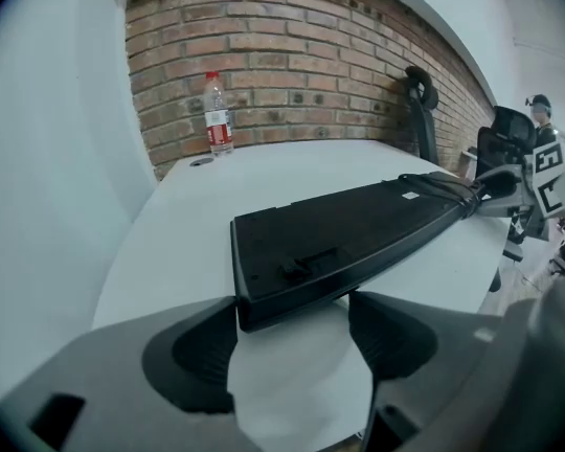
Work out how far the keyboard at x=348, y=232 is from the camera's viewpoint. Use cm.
10.8 centimetres

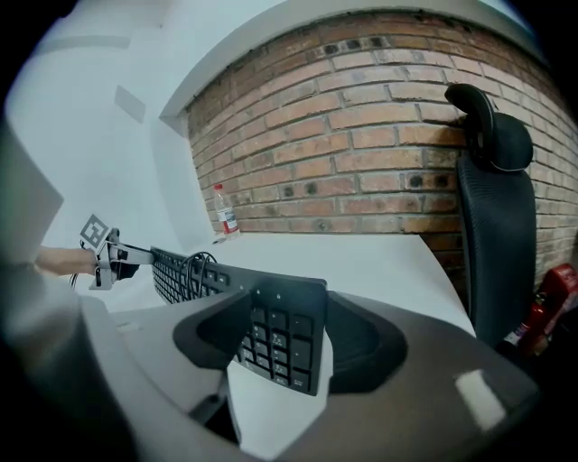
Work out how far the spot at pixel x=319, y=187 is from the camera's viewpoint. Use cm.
38.5 centimetres

